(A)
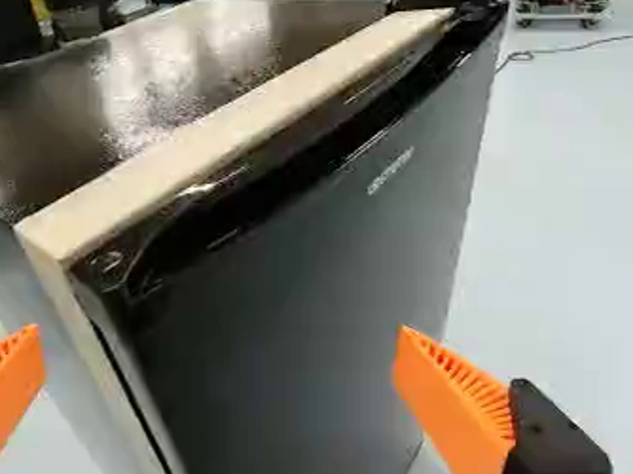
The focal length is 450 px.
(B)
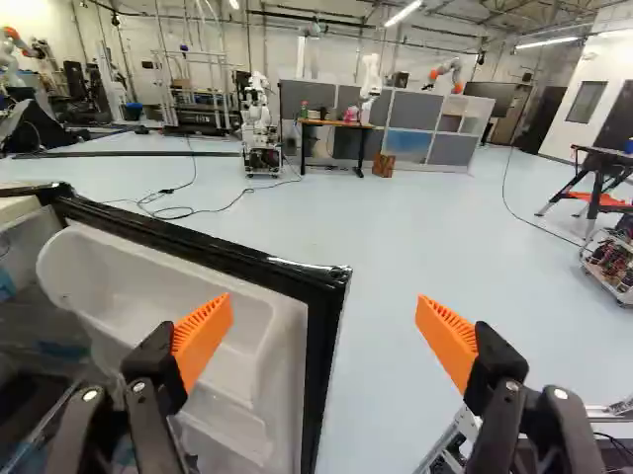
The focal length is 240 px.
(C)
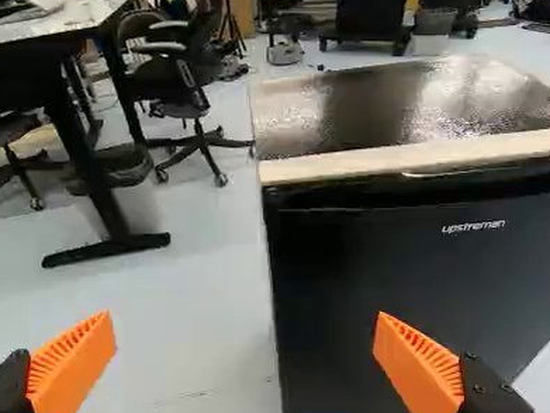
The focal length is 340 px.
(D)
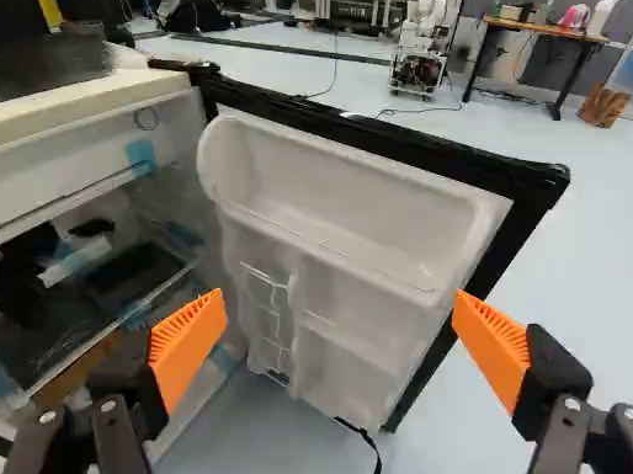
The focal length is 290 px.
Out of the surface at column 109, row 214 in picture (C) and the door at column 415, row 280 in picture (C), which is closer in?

Should be the door at column 415, row 280 in picture (C).

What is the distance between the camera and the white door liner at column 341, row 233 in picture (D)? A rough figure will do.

About 44 cm.

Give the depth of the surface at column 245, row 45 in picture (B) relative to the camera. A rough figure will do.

The camera is 644 cm from the surface at column 245, row 45 in picture (B).

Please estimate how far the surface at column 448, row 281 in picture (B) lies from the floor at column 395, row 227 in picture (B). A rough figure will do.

Around 80 cm.

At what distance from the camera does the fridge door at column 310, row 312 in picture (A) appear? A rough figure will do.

That's 32 cm.

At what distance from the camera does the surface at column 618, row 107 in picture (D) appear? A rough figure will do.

253 cm or so.

